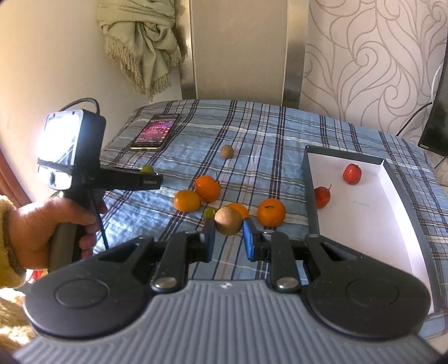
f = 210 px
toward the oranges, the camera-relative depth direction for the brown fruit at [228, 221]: farther
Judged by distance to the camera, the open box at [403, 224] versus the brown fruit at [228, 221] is farther.
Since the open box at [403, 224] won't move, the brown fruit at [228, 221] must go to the right in the image to meet it.
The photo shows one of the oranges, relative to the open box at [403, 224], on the left.
